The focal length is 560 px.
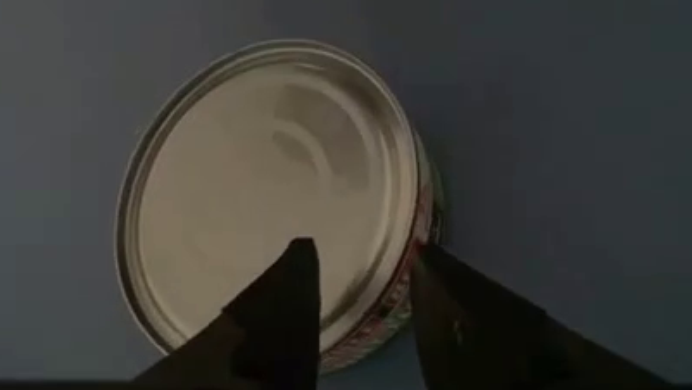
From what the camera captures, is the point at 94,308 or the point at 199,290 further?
the point at 94,308

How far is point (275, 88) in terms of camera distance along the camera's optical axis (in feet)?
0.463

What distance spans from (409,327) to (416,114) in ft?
0.199

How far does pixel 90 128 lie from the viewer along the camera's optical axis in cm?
22.1

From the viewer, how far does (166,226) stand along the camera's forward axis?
5.65 inches

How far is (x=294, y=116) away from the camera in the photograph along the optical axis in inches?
5.43

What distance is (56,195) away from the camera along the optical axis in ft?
0.714

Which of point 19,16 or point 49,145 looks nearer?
point 49,145

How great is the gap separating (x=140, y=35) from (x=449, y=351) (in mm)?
194

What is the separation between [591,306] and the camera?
134 millimetres

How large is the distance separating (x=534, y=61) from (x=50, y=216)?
0.184 m

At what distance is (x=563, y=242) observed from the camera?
0.140m

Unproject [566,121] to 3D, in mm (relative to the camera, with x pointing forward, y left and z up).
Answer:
(148, -58, 19)

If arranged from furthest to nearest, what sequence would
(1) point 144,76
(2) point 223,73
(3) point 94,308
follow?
(1) point 144,76
(3) point 94,308
(2) point 223,73

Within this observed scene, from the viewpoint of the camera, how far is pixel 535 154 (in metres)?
0.148

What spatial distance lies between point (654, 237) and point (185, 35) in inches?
6.82

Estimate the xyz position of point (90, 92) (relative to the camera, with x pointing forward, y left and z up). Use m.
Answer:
(0.227, 0.107, 0.043)

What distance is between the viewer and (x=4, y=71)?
25.8cm

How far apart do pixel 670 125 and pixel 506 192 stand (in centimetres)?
4.2

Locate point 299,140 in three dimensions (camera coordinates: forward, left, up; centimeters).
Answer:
(13.6, 1.2, 1.3)

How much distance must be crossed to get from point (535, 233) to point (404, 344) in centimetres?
4.4

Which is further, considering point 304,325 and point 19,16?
point 19,16

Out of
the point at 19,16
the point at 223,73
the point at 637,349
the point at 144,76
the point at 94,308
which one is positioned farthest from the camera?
the point at 19,16
